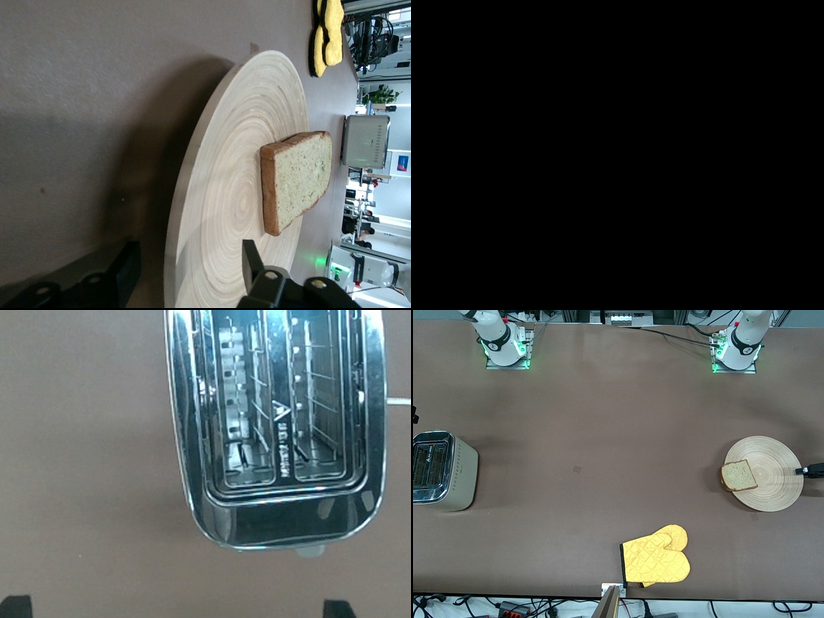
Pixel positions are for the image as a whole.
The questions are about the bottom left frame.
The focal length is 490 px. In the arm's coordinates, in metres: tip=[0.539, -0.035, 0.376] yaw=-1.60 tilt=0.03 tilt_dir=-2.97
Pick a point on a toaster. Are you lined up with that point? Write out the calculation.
Toaster: at (274, 422)
Spot straight below the gripper: (195, 473)
Error right in the image ≈ 0.058 m
Error up in the image ≈ 0.037 m
Image right, in the arm's axes = (cos(yaw), sin(yaw)) = (cos(-1.60), sin(-1.60)) = (-0.029, -1.000)
Image up, in the arm's axes = (-sin(yaw), cos(yaw)) = (1.000, -0.029)
Move = error right × image right + error up × image up = 0.058 × (-0.029, -1.000) + 0.037 × (1.000, -0.029) = (0.035, -0.059) m
New position = tip + move = (0.539, -0.035) + (0.035, -0.059) = (0.574, -0.094) m
Distance to move = √(0.035² + (-0.059)²) = 0.069 m
Lined up (within 0.02 m)? 0.069 ≥ 0.02, so no
